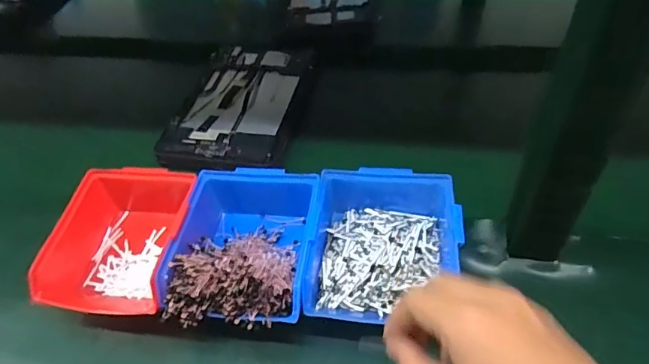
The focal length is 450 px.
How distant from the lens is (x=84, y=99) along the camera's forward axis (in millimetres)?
1152

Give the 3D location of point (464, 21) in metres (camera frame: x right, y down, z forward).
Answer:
(0.294, -0.338, 0.949)

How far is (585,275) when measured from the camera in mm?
405

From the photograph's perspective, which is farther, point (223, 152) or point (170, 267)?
point (223, 152)

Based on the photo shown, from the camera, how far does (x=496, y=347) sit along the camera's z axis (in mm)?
223

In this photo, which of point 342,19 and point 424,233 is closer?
point 424,233

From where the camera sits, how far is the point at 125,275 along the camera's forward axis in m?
0.442

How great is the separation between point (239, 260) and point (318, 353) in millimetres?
105

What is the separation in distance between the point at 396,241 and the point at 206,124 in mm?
293

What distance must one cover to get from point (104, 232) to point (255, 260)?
0.182 metres

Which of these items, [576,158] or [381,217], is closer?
[576,158]

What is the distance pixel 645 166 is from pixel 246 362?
20.48 inches

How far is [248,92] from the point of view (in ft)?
1.992

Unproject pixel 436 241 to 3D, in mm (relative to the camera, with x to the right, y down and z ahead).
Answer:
(103, 55, 423)

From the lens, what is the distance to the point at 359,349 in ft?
1.236

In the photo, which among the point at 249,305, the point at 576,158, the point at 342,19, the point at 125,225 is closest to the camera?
the point at 576,158

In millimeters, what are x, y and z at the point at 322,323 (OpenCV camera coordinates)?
(-2, 121, 389)

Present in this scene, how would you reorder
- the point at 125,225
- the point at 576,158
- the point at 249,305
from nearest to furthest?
the point at 576,158 < the point at 249,305 < the point at 125,225

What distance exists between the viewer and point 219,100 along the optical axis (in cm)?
60.1

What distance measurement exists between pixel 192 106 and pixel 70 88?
71.7 cm

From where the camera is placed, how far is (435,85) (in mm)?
936

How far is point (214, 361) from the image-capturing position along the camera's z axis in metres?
0.383

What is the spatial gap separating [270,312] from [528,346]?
0.656 feet
